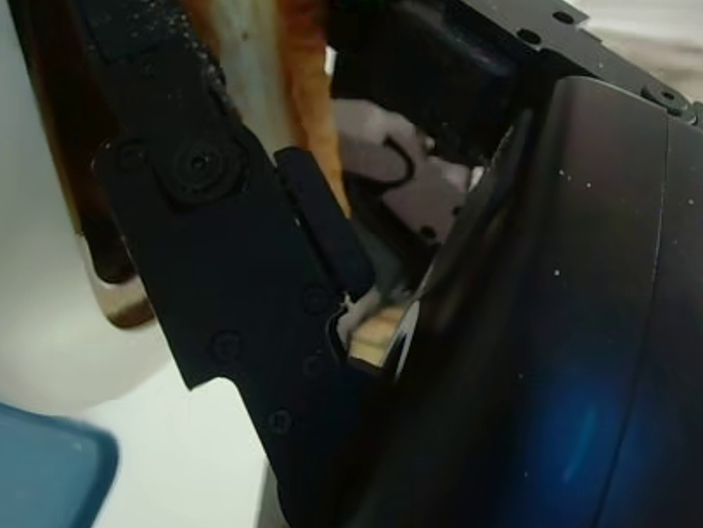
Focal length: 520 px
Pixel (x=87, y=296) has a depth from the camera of 12 centimeters.
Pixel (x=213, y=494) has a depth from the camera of 58 centimeters.
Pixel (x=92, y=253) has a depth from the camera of 12 centimeters.
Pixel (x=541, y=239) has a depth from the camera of 6 centimeters.
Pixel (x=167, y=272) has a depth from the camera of 8 centimeters.
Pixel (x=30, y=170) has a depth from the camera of 10 centimeters.
